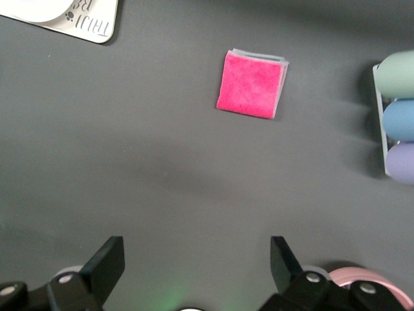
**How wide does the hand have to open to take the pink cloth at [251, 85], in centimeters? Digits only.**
12.0

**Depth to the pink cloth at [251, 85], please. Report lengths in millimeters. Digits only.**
503

